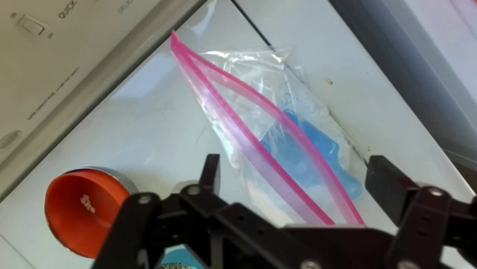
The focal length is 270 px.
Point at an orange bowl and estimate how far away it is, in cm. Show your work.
Pixel: (69, 220)
Edges: (59, 241), (105, 168)
Size in the image = sqrt((105 - 59)^2 + (241 - 168)^2) = 86 px
Actual size ≈ 11.3 cm
Depth = focal length * actual size / size in the image = 270 * 11.3 / 86 = 35.5 cm
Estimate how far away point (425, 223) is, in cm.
8.9
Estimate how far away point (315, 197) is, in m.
0.354
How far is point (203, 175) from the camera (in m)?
0.131
